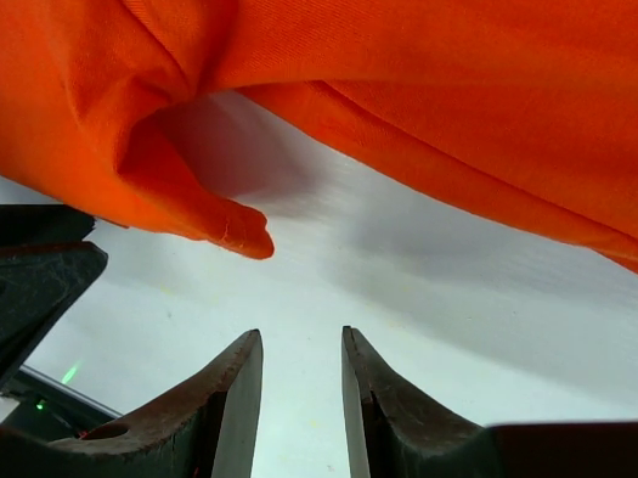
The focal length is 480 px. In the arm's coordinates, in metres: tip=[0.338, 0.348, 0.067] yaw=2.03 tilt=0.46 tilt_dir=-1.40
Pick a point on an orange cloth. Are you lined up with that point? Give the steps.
Orange cloth: at (538, 105)
Going straight down, the gripper lands at: (347, 266)
Offset right in the picture ≈ 0.048 m
Offset up in the picture ≈ 0.071 m
Picture right, in the arm's axes = (cos(yaw), sin(yaw)) = (cos(2.03), sin(2.03)) = (-0.443, 0.896)
Picture up, in the arm's axes = (-sin(yaw), cos(yaw)) = (-0.896, -0.443)
Move = offset right × picture right + offset up × picture up = 0.048 × (-0.443, 0.896) + 0.071 × (-0.896, -0.443) = (-0.085, 0.012) m
New position = tip + move = (0.338, 0.348) + (-0.085, 0.012) = (0.253, 0.360) m
Length of the move = √((-0.085)² + 0.012²) = 0.086 m
Lined up (within 0.02 m)? 0.086 ≥ 0.02, so no
